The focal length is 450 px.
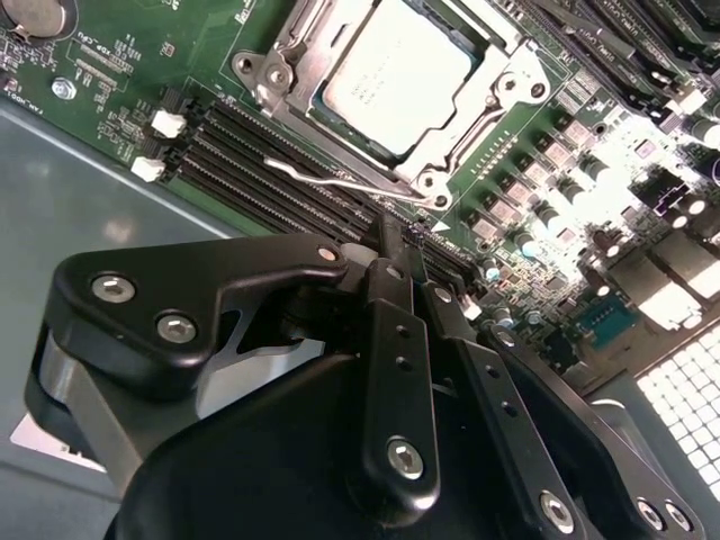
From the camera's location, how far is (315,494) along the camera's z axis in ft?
0.197

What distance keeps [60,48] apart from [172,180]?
58mm

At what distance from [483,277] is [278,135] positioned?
0.110m

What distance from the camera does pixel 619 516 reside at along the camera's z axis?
7.6 cm

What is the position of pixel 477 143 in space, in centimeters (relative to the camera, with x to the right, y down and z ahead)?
(4.7, -4.9, 17.4)

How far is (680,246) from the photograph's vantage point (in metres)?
0.194

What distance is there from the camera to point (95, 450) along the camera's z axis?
0.069m

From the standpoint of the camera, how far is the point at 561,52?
0.160 meters

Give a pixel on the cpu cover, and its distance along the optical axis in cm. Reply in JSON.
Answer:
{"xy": [302, 70], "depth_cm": 15.6}

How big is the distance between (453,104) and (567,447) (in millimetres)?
122

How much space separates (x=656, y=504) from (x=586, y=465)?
1.2 cm

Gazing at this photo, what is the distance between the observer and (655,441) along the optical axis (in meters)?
0.182

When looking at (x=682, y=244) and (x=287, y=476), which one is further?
(x=682, y=244)

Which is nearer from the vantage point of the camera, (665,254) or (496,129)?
(496,129)

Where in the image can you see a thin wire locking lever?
(339, 181)

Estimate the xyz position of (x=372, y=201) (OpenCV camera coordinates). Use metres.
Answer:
(0.006, -0.028, 0.191)

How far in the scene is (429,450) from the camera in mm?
66

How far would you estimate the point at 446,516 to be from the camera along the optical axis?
6.4 cm
